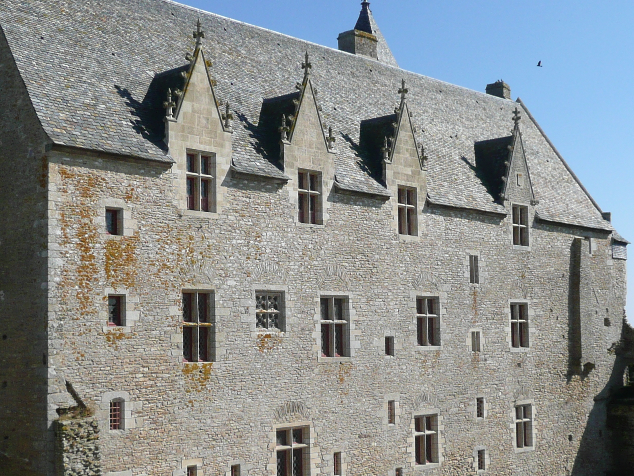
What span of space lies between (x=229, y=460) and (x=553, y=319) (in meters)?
16.5

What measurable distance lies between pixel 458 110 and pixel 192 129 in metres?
15.3

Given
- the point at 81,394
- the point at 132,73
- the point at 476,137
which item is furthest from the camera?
the point at 476,137

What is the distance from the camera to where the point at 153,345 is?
21.3 m

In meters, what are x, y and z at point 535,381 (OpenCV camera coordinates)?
(7.98, 5.25, 33.32)

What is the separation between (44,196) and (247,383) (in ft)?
23.1

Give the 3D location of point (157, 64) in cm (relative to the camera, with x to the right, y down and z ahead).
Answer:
(-424, -462, 2460)

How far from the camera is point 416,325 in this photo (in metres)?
28.6

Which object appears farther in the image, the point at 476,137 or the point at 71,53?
the point at 476,137

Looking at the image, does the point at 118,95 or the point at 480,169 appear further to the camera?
the point at 480,169

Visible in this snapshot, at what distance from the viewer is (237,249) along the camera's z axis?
76.9ft

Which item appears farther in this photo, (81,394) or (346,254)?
(346,254)

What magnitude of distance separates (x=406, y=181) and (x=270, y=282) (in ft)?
22.2

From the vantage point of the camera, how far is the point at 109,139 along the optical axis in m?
21.2

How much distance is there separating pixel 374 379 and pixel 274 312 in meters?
4.38

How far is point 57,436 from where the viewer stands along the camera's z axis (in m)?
19.3

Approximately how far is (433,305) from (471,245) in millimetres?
2862

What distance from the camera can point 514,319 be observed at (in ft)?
108

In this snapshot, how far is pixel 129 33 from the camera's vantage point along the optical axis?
2477cm

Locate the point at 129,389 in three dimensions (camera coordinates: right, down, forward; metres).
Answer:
(-4.26, 3.44, 20.72)

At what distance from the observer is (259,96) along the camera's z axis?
87.7 ft

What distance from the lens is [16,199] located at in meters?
20.9

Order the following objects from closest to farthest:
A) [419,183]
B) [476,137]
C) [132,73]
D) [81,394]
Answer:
[81,394], [132,73], [419,183], [476,137]
